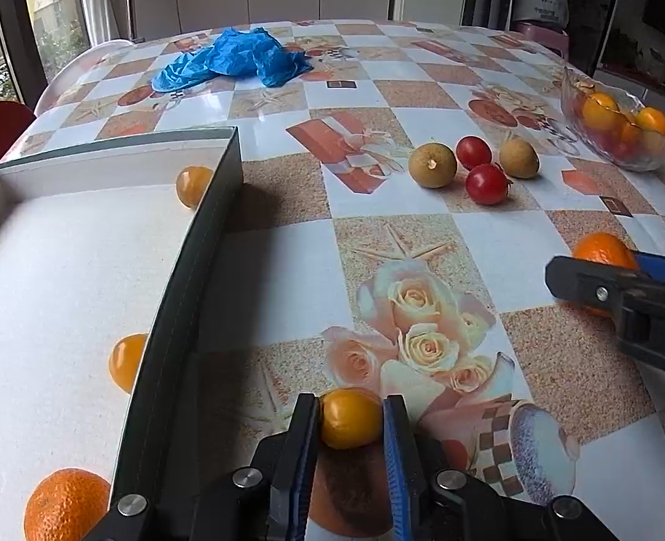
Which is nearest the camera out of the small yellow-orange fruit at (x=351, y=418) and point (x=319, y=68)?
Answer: The small yellow-orange fruit at (x=351, y=418) is nearer the lens.
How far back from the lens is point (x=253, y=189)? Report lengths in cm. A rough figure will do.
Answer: That's 21 cm.
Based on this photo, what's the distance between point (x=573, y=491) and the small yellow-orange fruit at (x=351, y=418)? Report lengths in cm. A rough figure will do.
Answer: ~9 cm
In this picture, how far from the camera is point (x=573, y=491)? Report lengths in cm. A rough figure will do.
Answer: Close to 10 cm.
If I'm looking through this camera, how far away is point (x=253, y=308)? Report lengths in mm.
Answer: 155 mm, roughly.
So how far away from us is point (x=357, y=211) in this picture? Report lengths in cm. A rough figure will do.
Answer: About 19 cm.
